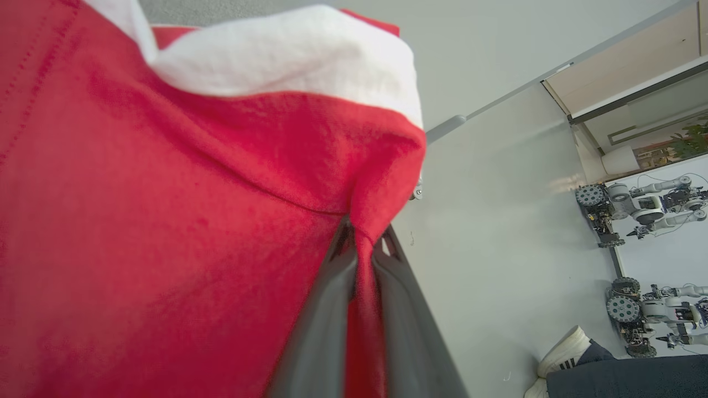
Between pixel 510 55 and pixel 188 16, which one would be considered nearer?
pixel 188 16

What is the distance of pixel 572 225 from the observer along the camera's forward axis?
222.6 cm

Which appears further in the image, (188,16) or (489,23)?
(489,23)

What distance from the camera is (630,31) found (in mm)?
485

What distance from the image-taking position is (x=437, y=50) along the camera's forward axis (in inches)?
22.84

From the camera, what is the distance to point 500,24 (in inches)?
20.37

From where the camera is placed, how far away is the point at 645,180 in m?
2.455

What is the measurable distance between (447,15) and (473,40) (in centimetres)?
8.5

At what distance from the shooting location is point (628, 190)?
2.321 metres

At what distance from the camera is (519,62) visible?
600 millimetres

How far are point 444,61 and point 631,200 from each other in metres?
2.821

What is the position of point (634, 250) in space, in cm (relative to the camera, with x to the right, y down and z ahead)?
(266.8, 50.5, 245.6)

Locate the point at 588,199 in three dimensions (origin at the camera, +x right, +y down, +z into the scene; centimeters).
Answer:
(220.4, 2.4, 247.5)

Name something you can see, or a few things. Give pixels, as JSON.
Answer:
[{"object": "garment", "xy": [165, 221]}]

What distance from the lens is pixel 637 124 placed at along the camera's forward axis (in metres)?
3.385

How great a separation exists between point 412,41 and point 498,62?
209mm

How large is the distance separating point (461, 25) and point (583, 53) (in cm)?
27.8
